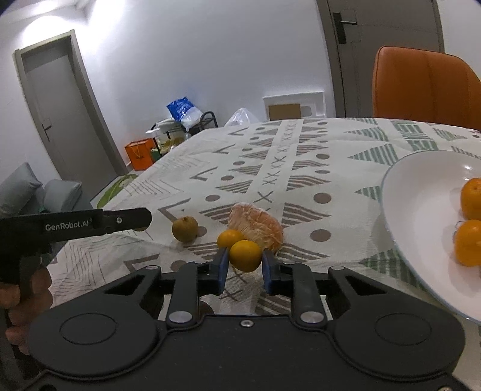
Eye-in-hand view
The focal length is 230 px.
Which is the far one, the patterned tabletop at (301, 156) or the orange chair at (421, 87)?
Probably the orange chair.
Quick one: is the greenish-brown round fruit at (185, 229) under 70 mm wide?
yes
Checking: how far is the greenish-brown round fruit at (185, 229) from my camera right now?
Somewhere near 221 mm.
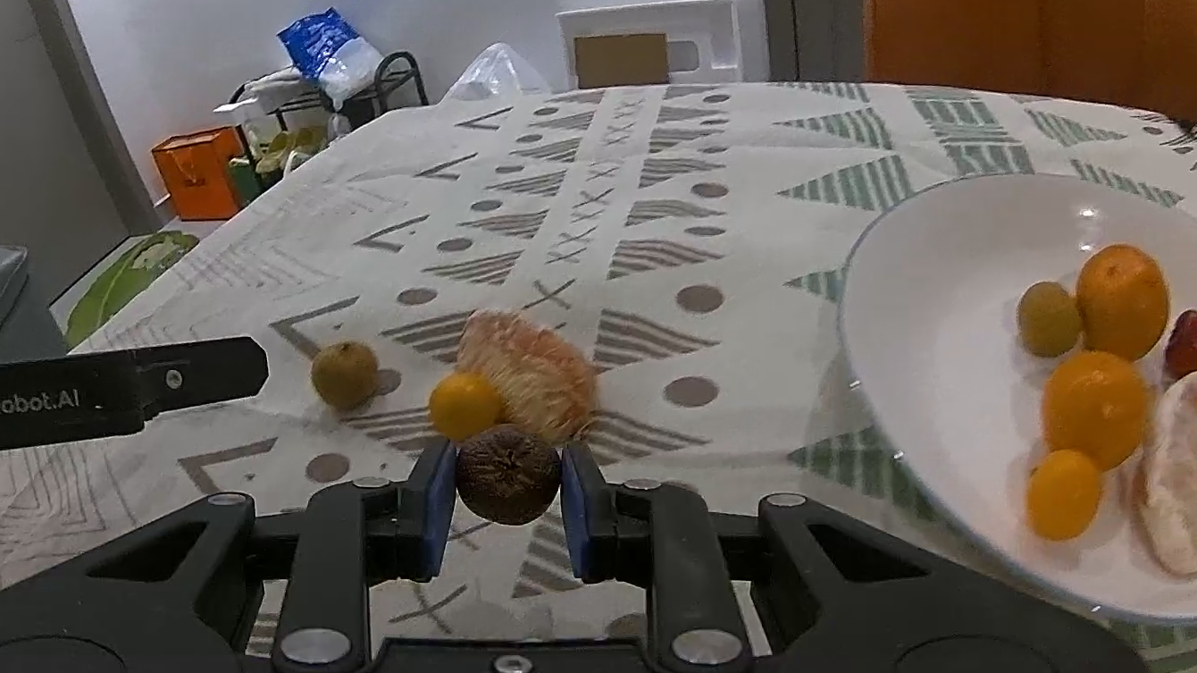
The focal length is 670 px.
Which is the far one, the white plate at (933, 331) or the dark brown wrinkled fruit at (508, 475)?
Probably the white plate.
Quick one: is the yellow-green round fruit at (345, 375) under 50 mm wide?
yes
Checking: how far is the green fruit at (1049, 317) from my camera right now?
Somewhere near 178 mm.
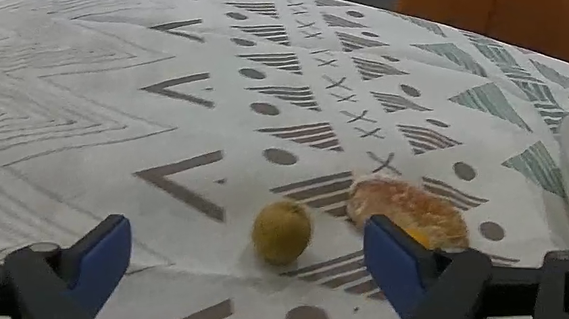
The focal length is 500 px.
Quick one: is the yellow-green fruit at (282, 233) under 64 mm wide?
yes
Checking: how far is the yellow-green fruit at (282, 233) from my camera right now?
Somewhere near 208 mm.
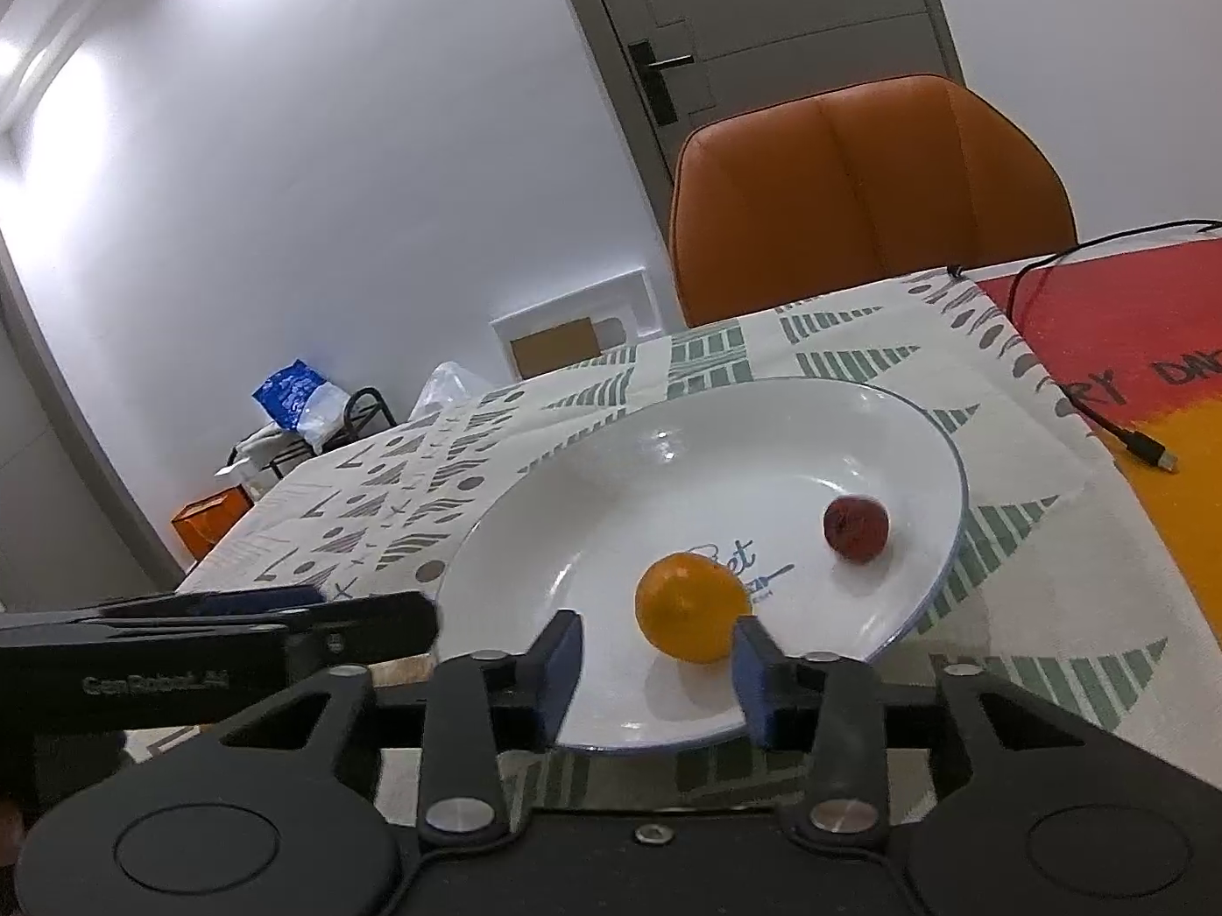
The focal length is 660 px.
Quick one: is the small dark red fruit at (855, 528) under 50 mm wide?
yes
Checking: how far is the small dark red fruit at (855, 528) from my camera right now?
Somewhere near 221 mm.
